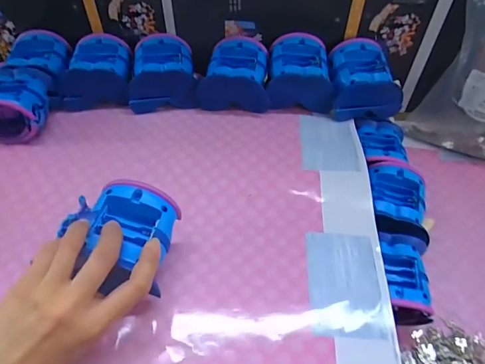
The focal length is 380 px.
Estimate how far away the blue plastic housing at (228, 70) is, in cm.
52.7
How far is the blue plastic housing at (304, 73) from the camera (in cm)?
52.4
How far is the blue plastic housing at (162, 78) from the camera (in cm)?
53.2
